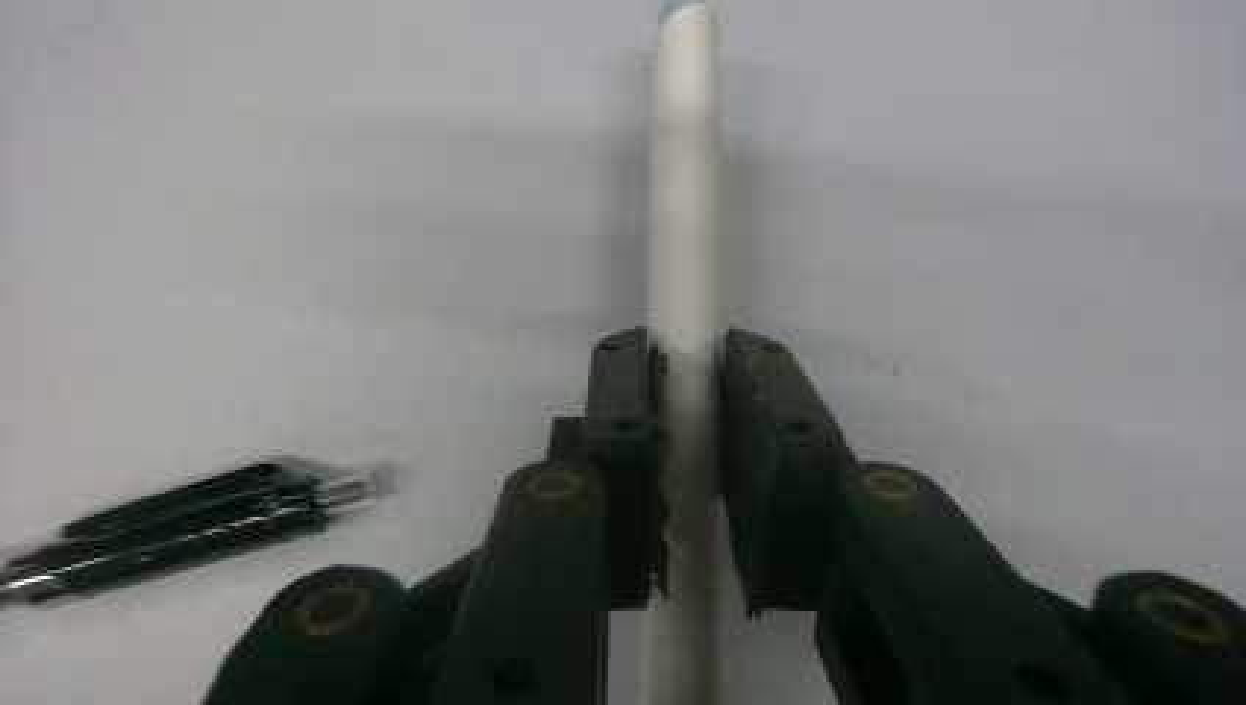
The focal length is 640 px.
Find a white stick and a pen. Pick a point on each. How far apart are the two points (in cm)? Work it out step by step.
White stick: pixel (686, 330), depth ~ 9.8 cm
Pen: pixel (257, 506), depth ~ 11.7 cm
Difference in the image plane ~ 8.4 cm
Depth difference = 11.7 - 9.8 = 1.9 cm
Total distance = sqrt(difference in the image plane**2 + depth difference**2) = sqrt(8.4**2 + 1.9**2) = 8.6 cm
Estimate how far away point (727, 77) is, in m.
0.150
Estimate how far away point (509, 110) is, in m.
0.149
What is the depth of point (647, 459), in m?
0.076
